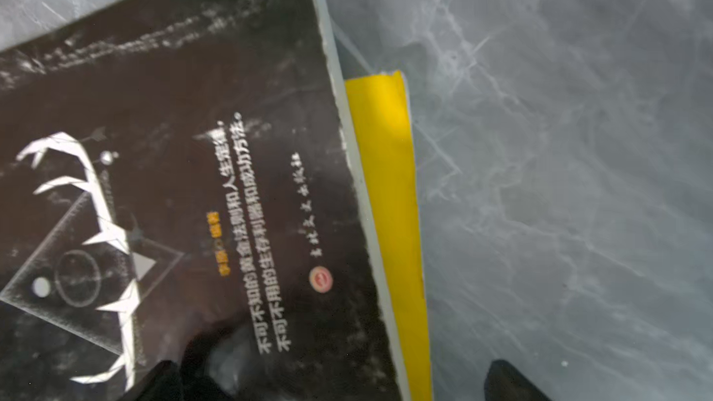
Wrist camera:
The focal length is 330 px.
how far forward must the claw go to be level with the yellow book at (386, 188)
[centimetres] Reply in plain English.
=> To be level with the yellow book at (386, 188), the gripper must still advance 2.5 cm.
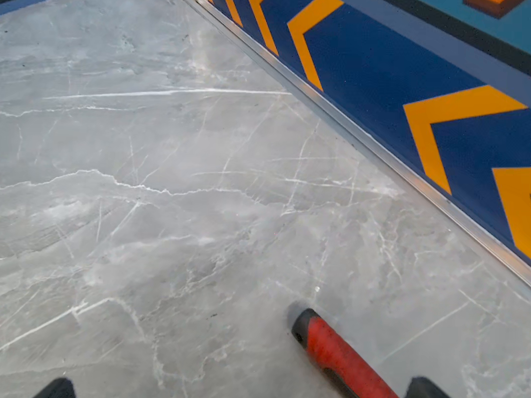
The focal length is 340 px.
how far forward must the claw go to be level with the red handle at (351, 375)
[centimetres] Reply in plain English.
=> To be level with the red handle at (351, 375), the gripper must still advance 4.4 cm.
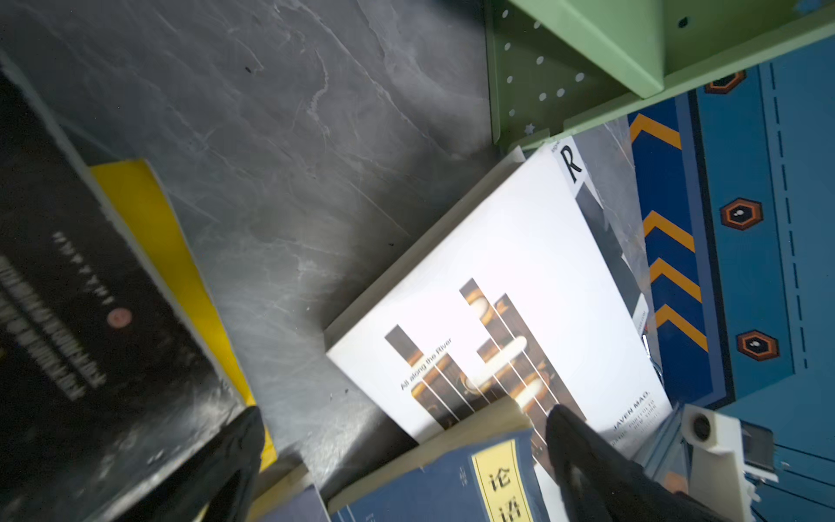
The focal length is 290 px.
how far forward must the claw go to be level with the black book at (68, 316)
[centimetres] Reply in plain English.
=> To be level with the black book at (68, 316), the gripper must still advance 1.9 cm.
